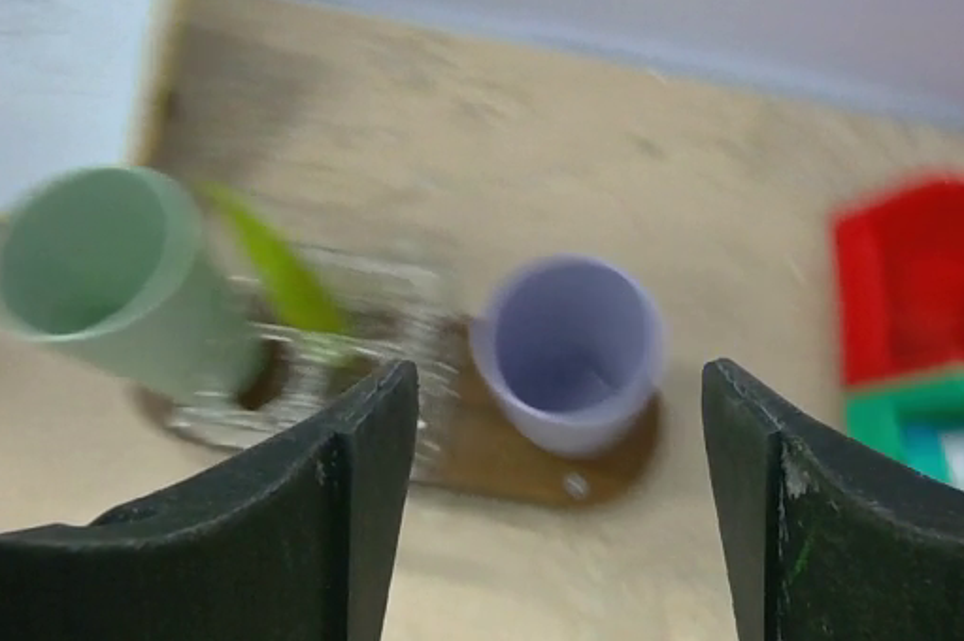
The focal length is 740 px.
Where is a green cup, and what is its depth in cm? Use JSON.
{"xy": [102, 276], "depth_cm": 37.1}
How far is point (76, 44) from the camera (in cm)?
45.0
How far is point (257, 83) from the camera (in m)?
0.56
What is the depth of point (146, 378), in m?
0.35
